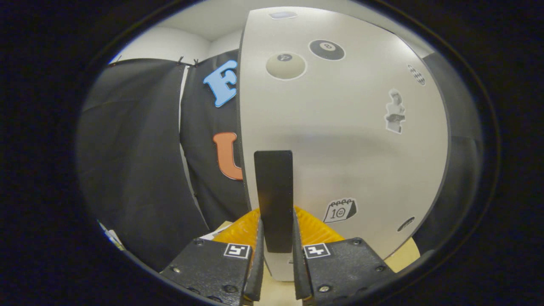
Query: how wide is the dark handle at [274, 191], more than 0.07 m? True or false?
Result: false
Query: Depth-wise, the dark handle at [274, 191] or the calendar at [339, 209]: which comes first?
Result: the dark handle
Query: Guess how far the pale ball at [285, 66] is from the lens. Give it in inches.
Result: ~4.9 in
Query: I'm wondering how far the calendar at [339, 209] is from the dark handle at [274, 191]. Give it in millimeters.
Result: ~97 mm
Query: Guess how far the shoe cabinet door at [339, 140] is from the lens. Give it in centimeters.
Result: ~13.4 cm
